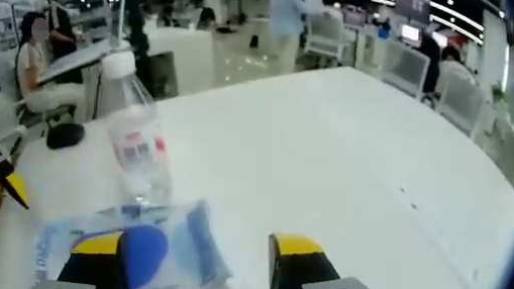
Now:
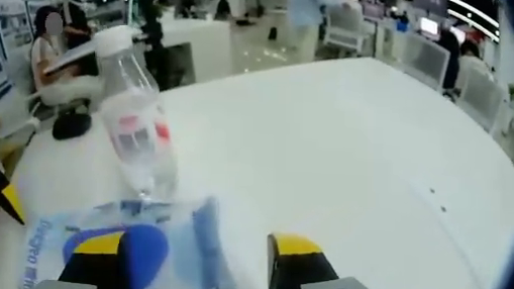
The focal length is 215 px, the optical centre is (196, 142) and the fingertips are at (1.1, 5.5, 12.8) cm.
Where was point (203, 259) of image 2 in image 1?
[199, 253]
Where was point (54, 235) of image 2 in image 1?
[59, 239]
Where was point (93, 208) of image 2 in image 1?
[95, 213]
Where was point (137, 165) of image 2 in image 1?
[136, 173]
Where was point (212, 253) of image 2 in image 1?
[207, 248]
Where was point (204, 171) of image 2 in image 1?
[194, 177]
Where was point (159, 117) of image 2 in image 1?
[157, 132]
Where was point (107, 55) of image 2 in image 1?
[115, 77]
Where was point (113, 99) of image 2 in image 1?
[117, 115]
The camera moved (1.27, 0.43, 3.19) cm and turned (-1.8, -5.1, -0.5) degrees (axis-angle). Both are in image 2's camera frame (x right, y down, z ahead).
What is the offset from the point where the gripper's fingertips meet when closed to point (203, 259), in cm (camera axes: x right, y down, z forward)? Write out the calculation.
Same point in image 1: (199, 253)
Lens distortion: large, but it mostly cancels out here
Without the rotation = (199, 253) rotated by (1.8, 5.1, 0.5) degrees = (217, 245)
Parallax in x = 217 - 203 = 14 px
Pixels from centre = 217 - 196 = 21 px
Depth = (focal length * move right - pixels from centre * move ahead) / parallax = (215 * 1.27 - 21 * 3.19) / 14 = (273.05 - 66.99) / 14 = 206.06 / 14 = 14.7 cm
Right of the camera ≈ 0.5 cm
Down from the camera ≈ 8.9 cm
Offset = (right, down, depth) - fingertips = (0.5, 8.9, 14.7) - (1.1, 5.5, 12.8) = (-0.6, 3.4, 1.9) cm
If I closed now, would that point be between the fingertips? no
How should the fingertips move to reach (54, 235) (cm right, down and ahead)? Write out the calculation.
Same point in image 1: (59, 239)
Lens distortion: too large to triangulate
Depth by eye ≈ 18.0 cm
Right of the camera ≈ -15.6 cm
Down from the camera ≈ 10.2 cm
Offset = (right, down, depth) - fingertips = (-15.6, 10.2, 18.0) - (1.1, 5.5, 12.8) = (-16.7, 4.7, 5.2) cm
If I closed now, would that point be between the fingertips? no
